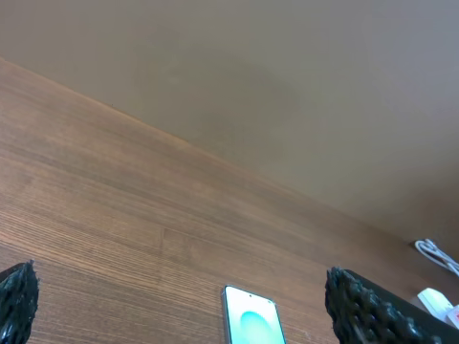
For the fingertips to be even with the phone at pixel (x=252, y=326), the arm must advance 5.7 in.
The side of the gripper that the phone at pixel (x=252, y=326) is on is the right.
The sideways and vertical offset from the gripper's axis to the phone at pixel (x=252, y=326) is 2.6 in right and 8.3 in down.
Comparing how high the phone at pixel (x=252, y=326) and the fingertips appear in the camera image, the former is lower.
